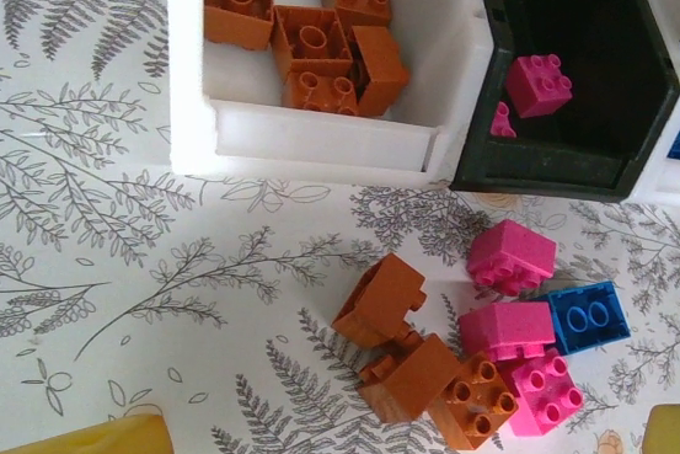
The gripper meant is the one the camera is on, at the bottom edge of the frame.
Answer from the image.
In the gripper's forward direction, the gap from the tips to the blue brick seen at (588, 319) measures 14.0 centimetres.
Looking down the gripper's axis, the fingertips are behind the orange-brown brick seen at (370, 319) by 8.9 centimetres.
The sideways correction needed to align the end effector with the orange lego seen at (474, 406) is 3.1 centimetres to the right.
Measured left/right from the fingertips, the orange-brown brick seen at (370, 319) sits 1.3 centimetres to the left.
The off-center distance of the blue brick seen at (588, 319) from the gripper centerline is 9.6 centimetres to the right.
